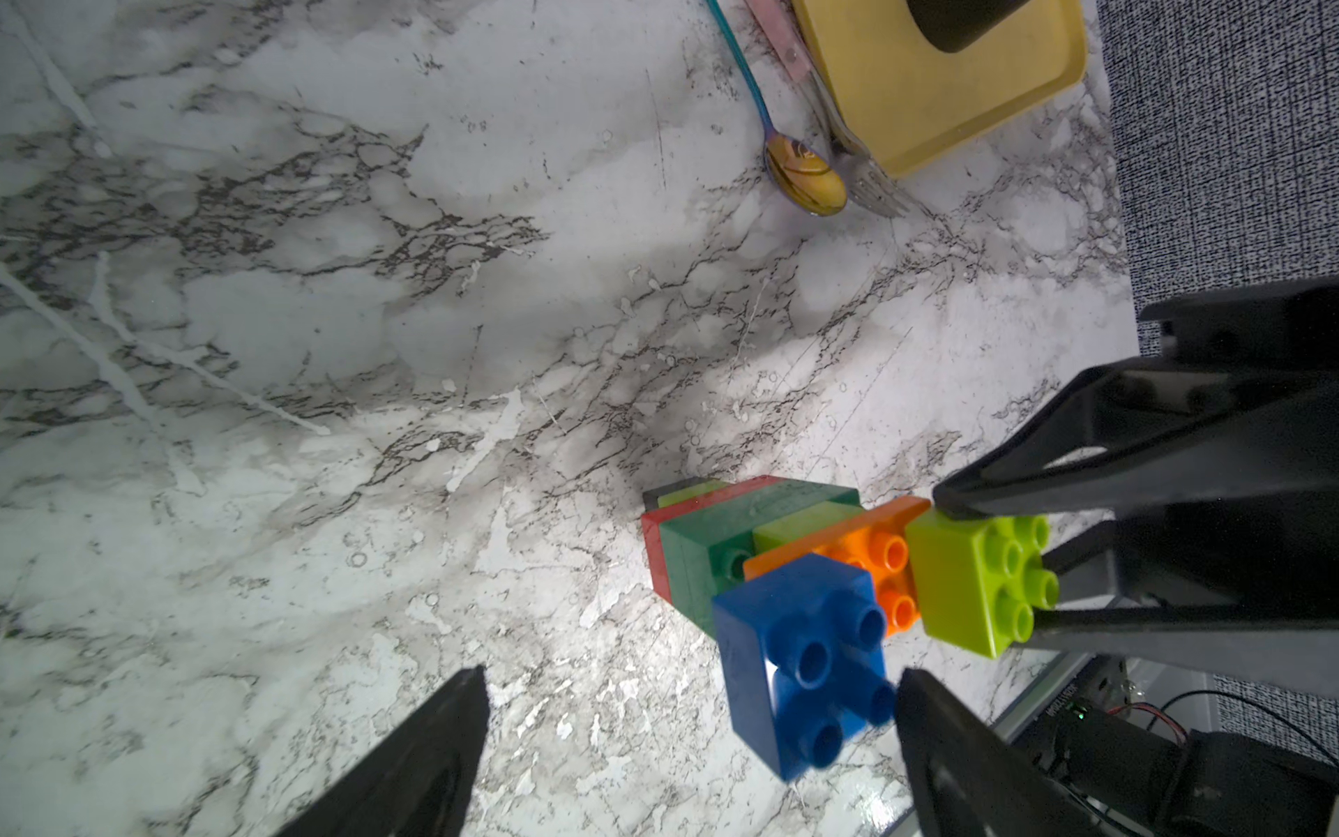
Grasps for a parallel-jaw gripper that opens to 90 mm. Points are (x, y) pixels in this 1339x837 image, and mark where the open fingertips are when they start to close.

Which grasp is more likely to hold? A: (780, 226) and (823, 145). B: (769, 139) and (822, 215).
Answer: A

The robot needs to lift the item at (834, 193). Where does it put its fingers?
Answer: [[773, 209], [818, 149]]

